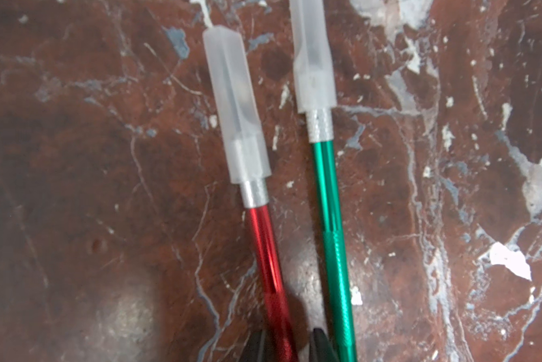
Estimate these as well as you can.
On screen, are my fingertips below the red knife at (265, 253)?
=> yes
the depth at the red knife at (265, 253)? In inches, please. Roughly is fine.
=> 3 inches
